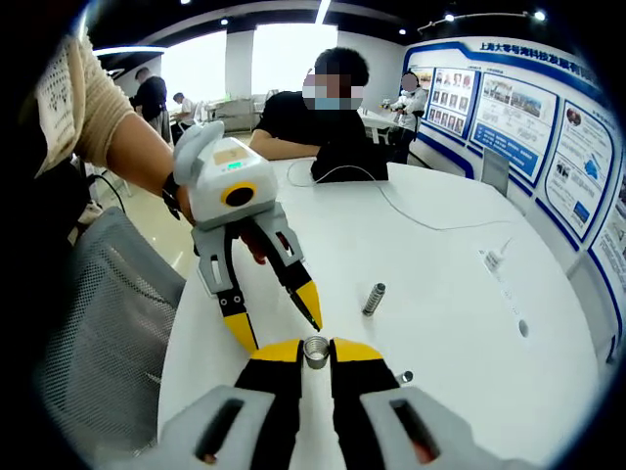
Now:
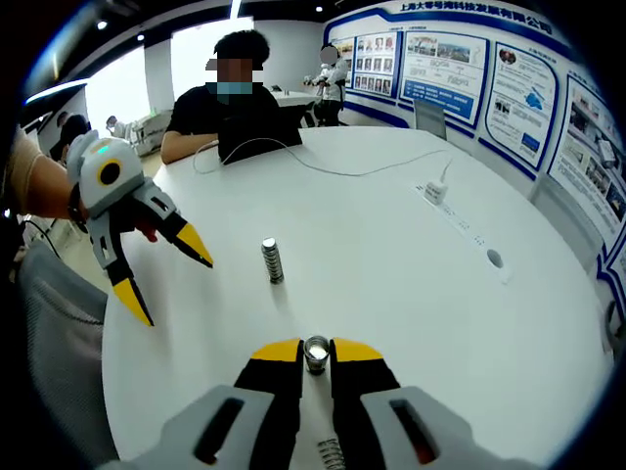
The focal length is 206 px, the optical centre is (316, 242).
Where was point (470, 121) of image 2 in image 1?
[532, 179]
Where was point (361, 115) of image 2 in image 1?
[431, 149]
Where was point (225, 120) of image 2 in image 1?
[327, 143]
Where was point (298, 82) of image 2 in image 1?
[376, 103]
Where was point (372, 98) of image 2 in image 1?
[443, 134]
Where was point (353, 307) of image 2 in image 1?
[419, 346]
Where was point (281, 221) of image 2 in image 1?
[372, 259]
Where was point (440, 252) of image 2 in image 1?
[486, 315]
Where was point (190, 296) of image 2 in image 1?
[287, 308]
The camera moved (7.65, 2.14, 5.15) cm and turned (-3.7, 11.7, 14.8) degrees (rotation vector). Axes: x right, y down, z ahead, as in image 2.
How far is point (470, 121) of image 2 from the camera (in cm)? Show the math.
In image 1: (532, 179)
Lens distortion: too large to triangulate
Depth by eye ≈ 131.1 cm
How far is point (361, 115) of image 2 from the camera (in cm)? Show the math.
In image 1: (431, 149)
Lens distortion: too large to triangulate
Depth by eye ≈ 285.7 cm
